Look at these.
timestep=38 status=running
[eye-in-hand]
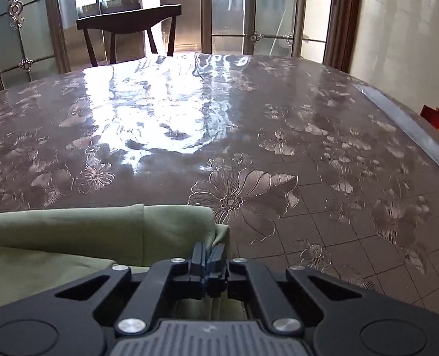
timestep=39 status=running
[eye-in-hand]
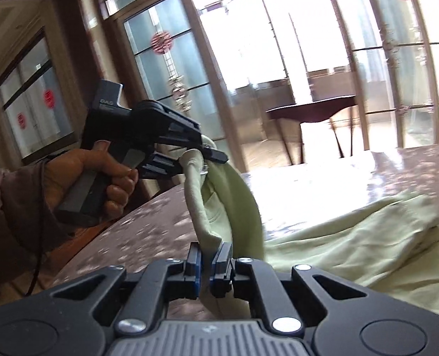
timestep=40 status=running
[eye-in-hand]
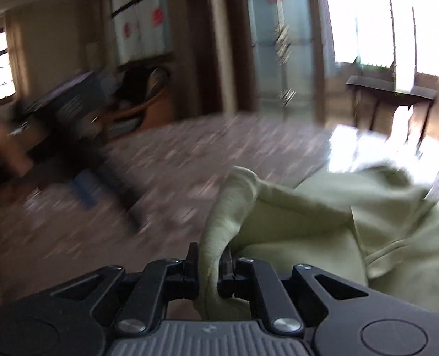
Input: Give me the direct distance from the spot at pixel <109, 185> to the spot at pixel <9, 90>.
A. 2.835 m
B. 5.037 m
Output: B
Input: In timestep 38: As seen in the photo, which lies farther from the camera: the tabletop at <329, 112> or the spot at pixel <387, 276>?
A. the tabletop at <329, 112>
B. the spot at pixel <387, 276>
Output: A
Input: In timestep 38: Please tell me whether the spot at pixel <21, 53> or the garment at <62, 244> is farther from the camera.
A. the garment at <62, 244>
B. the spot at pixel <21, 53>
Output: B
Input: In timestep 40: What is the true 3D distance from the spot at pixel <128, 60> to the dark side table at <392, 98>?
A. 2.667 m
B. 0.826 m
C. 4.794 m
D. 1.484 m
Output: C
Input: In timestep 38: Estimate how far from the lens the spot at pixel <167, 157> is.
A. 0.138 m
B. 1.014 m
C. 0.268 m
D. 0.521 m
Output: C
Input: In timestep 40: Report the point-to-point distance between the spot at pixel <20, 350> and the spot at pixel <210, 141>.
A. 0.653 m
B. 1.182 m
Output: A
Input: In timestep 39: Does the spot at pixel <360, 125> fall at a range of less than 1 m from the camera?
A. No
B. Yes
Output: A
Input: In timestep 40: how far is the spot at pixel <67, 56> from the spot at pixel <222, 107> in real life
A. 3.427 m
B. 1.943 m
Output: A
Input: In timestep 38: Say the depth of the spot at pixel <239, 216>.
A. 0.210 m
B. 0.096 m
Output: A
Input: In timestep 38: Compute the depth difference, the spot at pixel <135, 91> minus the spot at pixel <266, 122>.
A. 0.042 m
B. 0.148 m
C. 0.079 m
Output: C
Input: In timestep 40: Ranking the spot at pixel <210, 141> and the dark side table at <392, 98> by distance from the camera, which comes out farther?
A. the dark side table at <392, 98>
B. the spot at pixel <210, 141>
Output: A
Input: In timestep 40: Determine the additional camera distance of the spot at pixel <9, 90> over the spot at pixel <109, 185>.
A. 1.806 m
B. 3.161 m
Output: B
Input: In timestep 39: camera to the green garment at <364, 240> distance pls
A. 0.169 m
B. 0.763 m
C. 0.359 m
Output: C
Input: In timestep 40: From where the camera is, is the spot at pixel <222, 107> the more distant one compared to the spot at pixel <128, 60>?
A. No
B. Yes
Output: A
